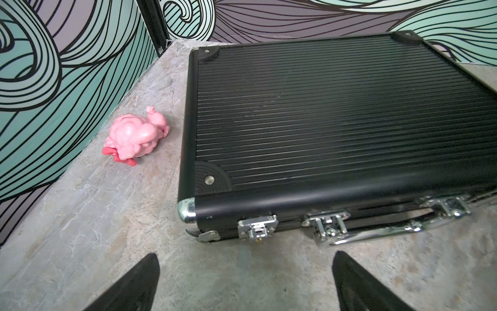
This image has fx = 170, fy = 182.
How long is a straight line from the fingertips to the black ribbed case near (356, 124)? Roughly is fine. About 132 millimetres.
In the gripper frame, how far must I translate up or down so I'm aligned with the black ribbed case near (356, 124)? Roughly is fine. Up: 46 millimetres.
